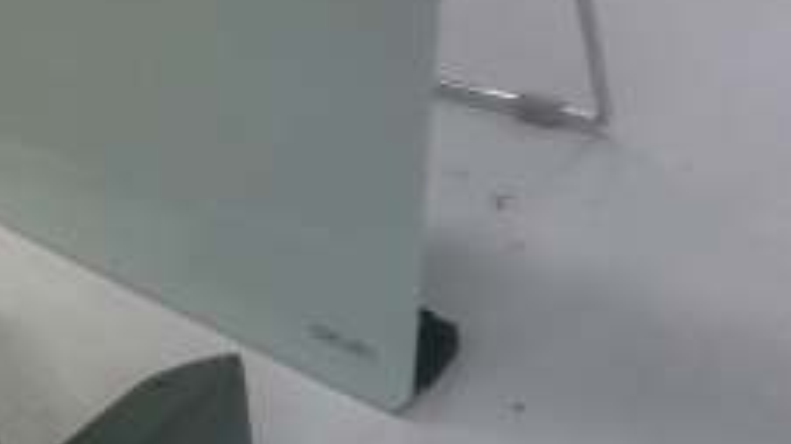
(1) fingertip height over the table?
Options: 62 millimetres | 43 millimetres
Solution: 62 millimetres
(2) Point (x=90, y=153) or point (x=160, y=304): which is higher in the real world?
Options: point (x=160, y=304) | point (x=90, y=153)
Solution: point (x=90, y=153)
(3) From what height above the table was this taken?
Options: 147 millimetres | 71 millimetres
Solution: 147 millimetres
